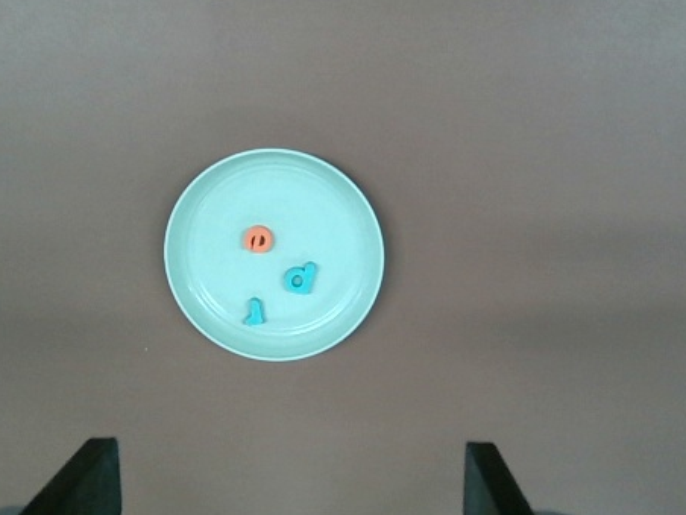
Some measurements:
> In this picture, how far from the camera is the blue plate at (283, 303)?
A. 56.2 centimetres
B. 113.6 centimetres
A
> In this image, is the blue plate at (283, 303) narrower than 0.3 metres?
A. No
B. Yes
B
